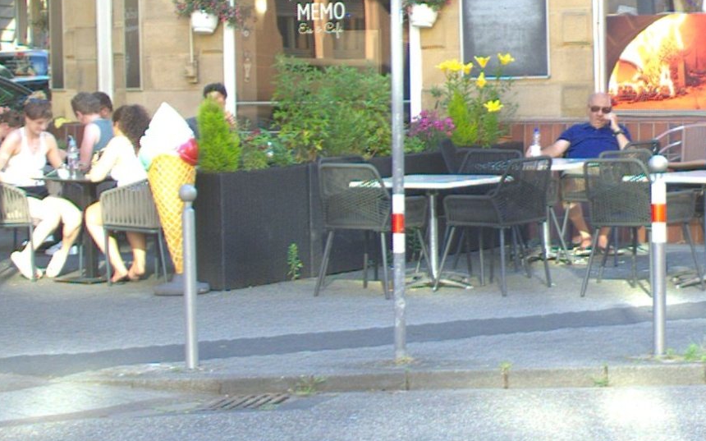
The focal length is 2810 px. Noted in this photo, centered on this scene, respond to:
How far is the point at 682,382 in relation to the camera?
1435cm

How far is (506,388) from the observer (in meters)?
14.4

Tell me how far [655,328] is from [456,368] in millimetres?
2031

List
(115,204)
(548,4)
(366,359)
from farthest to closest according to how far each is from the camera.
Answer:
1. (548,4)
2. (115,204)
3. (366,359)

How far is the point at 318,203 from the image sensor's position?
19.9 m

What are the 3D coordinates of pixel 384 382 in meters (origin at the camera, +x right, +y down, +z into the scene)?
(0.16, 0.83, 14.55)

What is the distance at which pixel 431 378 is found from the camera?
14531mm

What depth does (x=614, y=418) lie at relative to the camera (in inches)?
516

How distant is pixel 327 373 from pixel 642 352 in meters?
1.72

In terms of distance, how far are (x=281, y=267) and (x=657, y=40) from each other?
14.6 ft

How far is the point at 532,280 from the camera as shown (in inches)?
763

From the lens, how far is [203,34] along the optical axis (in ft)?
79.9

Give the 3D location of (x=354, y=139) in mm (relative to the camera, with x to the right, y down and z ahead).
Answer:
(8, -589, 20430)

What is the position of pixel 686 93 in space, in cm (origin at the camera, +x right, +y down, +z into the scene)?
(265, -100, 2221)

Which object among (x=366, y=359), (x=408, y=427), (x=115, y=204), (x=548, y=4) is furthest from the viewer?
(x=548, y=4)

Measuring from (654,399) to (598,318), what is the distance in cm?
308

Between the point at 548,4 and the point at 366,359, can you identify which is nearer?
the point at 366,359

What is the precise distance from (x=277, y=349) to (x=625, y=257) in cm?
520

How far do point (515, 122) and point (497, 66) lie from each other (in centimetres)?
45

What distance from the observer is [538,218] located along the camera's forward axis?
727 inches

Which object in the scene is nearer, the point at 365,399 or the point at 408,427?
the point at 408,427

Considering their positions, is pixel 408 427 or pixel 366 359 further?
pixel 366 359

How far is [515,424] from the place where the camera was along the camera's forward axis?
12985mm
